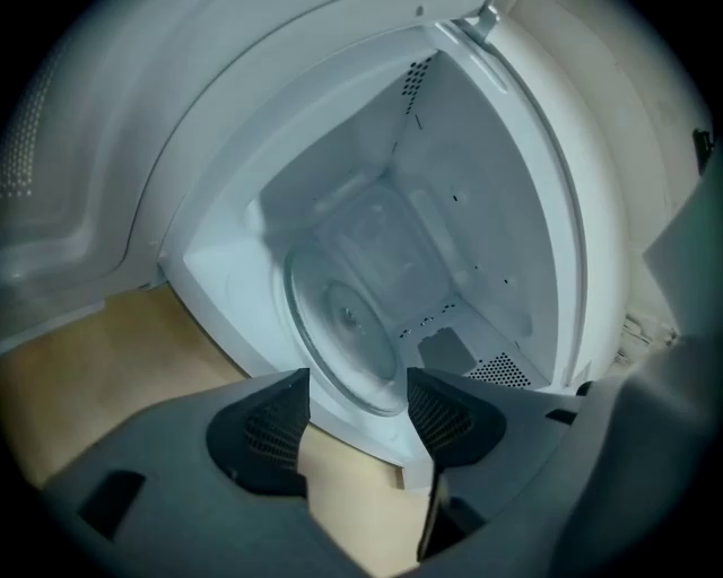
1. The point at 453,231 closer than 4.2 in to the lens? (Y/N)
N.
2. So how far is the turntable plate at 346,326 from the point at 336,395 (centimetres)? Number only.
10.0
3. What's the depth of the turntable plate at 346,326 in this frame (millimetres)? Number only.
223
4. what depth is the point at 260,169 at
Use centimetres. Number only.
7.0
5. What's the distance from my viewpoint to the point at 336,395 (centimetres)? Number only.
13.2
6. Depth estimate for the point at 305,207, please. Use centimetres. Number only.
21.9
